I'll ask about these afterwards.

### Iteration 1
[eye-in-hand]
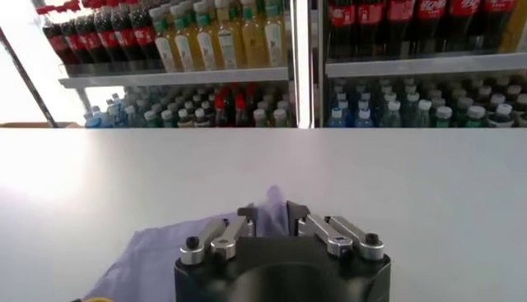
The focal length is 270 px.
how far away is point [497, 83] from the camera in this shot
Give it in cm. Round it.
75cm

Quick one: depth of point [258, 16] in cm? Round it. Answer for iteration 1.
76cm


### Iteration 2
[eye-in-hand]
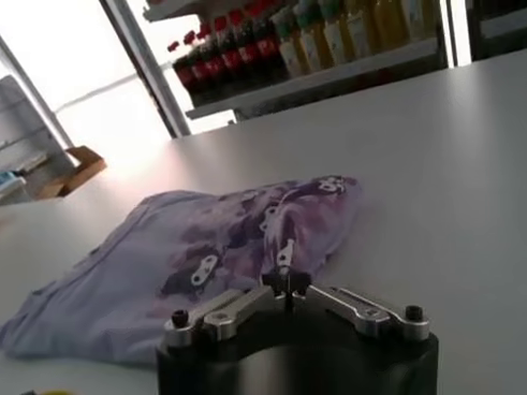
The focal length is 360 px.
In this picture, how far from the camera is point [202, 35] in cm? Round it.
120cm

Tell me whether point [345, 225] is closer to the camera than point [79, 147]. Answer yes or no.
Yes

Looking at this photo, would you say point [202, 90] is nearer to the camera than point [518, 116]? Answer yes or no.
No

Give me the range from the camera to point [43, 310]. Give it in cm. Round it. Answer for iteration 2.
31cm

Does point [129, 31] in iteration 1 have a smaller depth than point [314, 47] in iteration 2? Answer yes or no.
Yes

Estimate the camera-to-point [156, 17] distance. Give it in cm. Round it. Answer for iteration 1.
80cm

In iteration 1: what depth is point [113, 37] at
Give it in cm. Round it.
85cm

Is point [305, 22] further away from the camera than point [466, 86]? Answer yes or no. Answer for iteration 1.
No

